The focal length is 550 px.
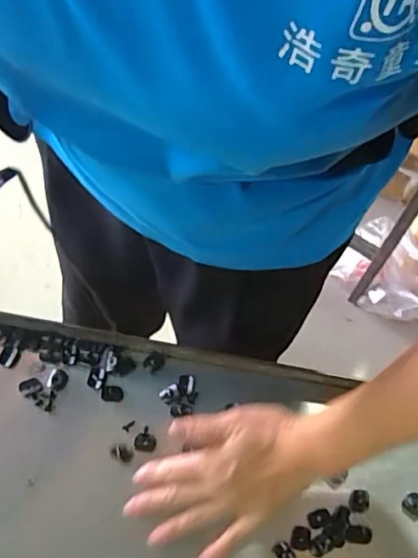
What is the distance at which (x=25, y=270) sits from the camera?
136.1 cm

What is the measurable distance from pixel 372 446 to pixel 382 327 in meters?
1.004

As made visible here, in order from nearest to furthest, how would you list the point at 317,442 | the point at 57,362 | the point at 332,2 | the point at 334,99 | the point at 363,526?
the point at 332,2 → the point at 334,99 → the point at 317,442 → the point at 363,526 → the point at 57,362

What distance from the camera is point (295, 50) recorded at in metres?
0.201

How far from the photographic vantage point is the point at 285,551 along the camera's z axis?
1.442ft

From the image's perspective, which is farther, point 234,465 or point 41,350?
point 41,350

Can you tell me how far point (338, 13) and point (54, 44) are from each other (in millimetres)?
124

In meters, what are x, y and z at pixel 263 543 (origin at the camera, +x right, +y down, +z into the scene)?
(0.048, 0.230, 0.456)

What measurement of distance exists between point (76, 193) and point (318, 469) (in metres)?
0.362

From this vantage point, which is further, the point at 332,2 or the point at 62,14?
the point at 62,14

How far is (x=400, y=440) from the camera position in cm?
37.8

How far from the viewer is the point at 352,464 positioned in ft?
1.310

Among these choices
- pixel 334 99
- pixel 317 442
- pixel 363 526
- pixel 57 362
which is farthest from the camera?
pixel 57 362

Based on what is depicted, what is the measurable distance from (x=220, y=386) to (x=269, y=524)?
134 millimetres

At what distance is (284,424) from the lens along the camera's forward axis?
16.25 inches

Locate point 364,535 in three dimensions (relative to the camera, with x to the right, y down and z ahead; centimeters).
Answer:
(13.3, 21.9, 44.5)

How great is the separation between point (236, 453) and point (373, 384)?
12.2 cm

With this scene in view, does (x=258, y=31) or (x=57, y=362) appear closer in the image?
(x=258, y=31)

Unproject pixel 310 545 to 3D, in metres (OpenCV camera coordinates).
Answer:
(0.086, 0.225, 0.441)

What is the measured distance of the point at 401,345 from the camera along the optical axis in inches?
51.31

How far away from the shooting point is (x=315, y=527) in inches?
17.84

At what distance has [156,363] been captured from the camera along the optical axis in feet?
1.684

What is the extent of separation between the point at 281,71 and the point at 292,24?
0.017m
